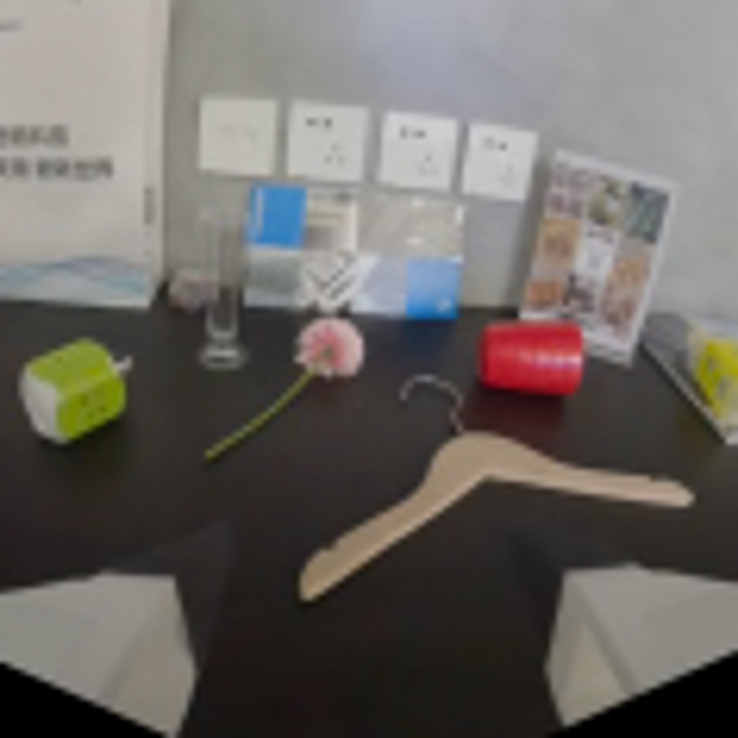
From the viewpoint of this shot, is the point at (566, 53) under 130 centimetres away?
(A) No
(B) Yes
B
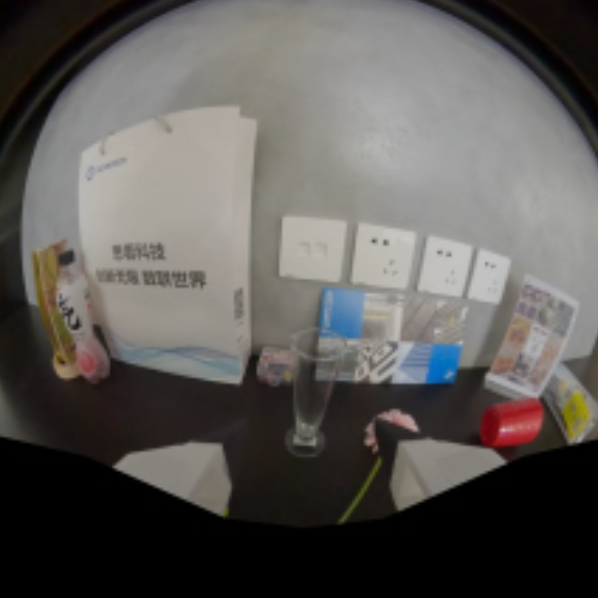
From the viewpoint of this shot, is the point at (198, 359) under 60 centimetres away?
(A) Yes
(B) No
A
